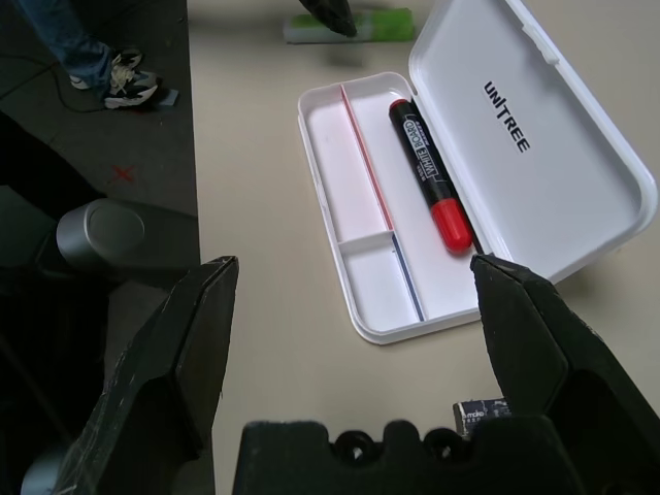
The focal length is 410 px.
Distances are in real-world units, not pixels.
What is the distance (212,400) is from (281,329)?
147 millimetres

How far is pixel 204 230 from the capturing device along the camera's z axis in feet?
0.911

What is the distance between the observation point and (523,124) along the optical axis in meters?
0.220

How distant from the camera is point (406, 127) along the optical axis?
0.928ft

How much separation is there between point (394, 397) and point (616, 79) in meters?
0.289

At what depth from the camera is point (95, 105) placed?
55.18 inches

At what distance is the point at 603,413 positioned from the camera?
7.0cm

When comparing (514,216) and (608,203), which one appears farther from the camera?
(514,216)

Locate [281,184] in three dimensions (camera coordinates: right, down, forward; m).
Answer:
(-0.031, -0.045, 0.290)

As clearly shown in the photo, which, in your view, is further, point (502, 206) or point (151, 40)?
point (151, 40)

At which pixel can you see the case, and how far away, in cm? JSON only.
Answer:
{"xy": [370, 309], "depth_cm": 24.1}

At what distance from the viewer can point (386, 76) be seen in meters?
0.312

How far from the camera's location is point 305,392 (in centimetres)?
22.6

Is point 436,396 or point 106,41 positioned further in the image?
point 106,41

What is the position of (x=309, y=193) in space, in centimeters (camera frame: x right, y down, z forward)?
(-1.0, -3.7, 28.5)

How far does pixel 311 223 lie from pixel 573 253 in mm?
153

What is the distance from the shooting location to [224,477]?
0.211 metres

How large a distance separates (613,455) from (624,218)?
13.5 cm
